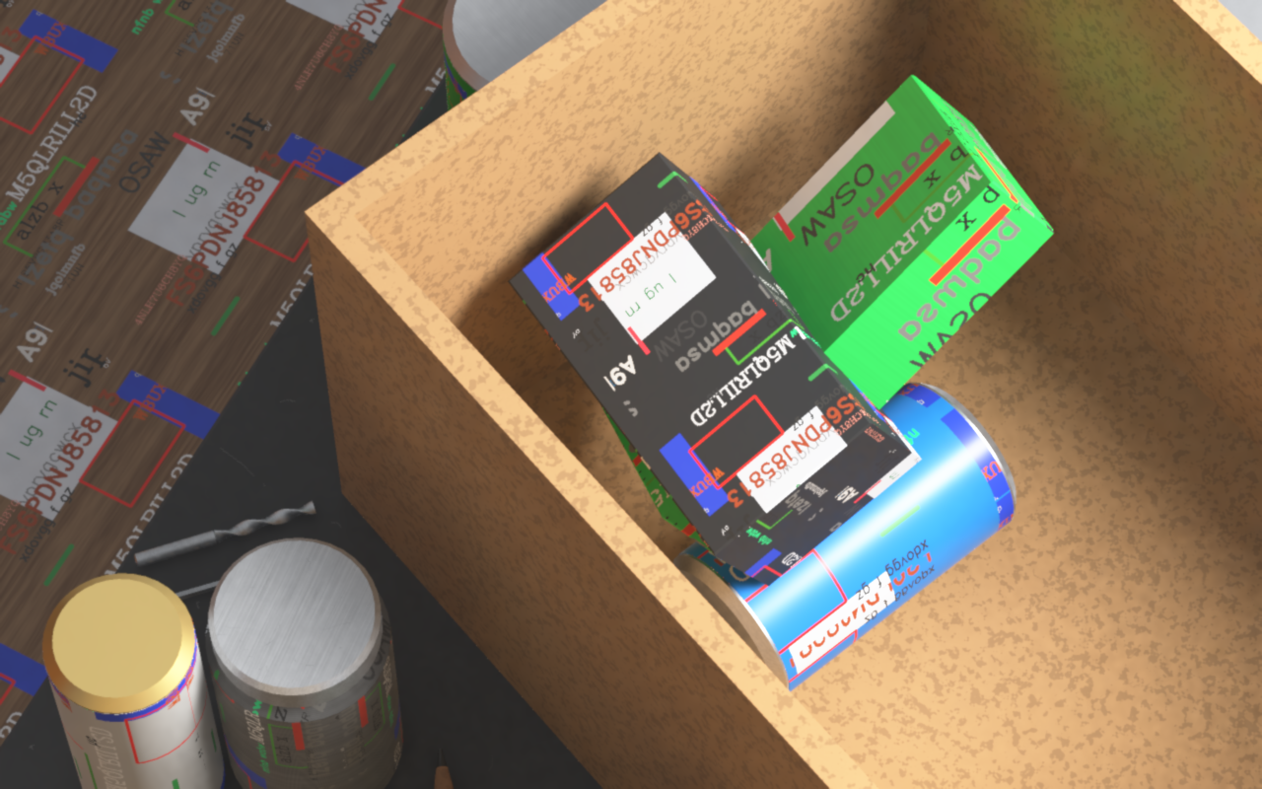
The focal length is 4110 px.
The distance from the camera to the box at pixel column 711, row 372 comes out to 4.8ft.
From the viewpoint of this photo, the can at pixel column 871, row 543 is 5.0ft away.
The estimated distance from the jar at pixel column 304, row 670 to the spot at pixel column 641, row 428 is 0.5ft.
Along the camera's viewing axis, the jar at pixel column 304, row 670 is 4.7ft out.
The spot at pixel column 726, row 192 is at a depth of 5.3ft.
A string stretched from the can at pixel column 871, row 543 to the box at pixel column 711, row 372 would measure 0.3ft.
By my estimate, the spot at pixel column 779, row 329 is 4.8ft from the camera.
